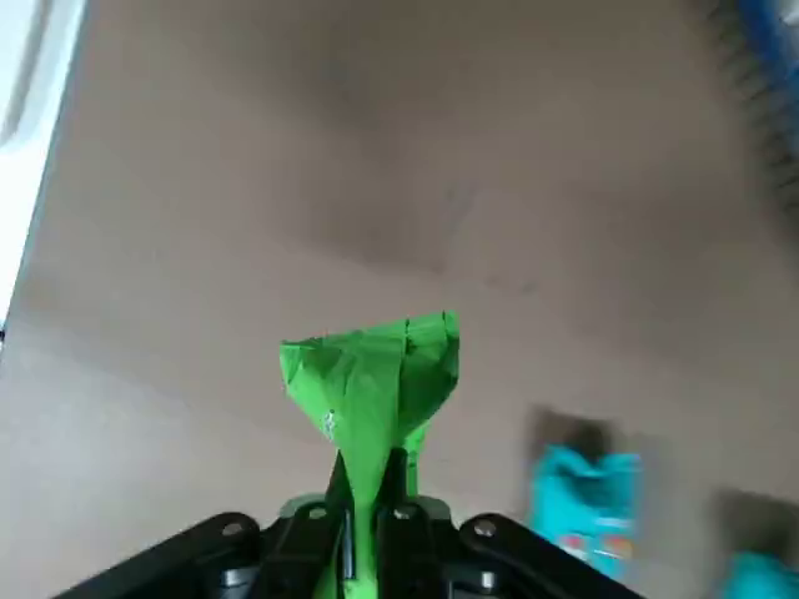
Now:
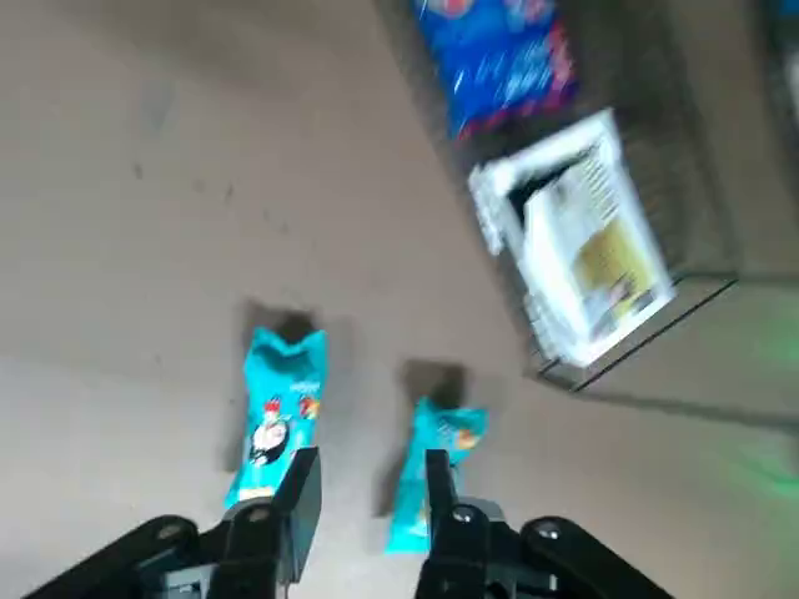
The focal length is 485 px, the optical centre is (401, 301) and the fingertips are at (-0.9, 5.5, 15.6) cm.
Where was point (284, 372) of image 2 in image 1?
[587, 503]
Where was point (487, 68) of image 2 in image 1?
out of view
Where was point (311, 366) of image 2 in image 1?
[619, 497]
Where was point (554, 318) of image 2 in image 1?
out of view
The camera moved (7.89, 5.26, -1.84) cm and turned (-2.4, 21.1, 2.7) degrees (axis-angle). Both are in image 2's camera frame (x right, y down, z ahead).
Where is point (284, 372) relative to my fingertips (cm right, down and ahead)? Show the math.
In image 1: (587, 503)
Lens distortion: small
Without the rotation = (587, 503) rotated by (2.4, -21.1, -2.7) degrees = (407, 462)
Disparity in x = 407 − 284 = 123 px
Pixels from centre = 407 − 401 = 6 px
Depth = (focal length × move right − pixels from centre × move ahead) ÷ disparity = (485 × 7.89 − 6 × (-1.84)) ÷ 123 = (3826.65 − (-11.04)) ÷ 123 = 3837.69 ÷ 123 = 31.2 cm
Right of the camera = (x − centre x) × depth ÷ focal length = (284 − 401) × 31.2 ÷ 485 = -7.5 cm
Down from the camera = (y − centre y) × depth ÷ focal length = (372 − 301) × 31.2 ÷ 485 = 4.6 cm
From the fingertips = (right, down, depth) − fingertips = (-7.5, 4.6, 31.2) − (-0.9, 5.5, 15.6) = (-6.6, -0.9, 15.6) cm
Would the fingertips close on that exact spot? no
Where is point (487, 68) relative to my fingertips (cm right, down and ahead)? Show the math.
In image 1: out of view, so can't triangulate
Depth ≈ 31.0 cm
Right of the camera ≈ 5.6 cm
Down from the camera ≈ -15.1 cm
From the fingertips = (right, down, depth) − fingertips = (5.6, -15.1, 31.0) − (-0.9, 5.5, 15.6) = (6.5, -20.6, 15.4) cm
Would the fingertips close on that exact spot? no
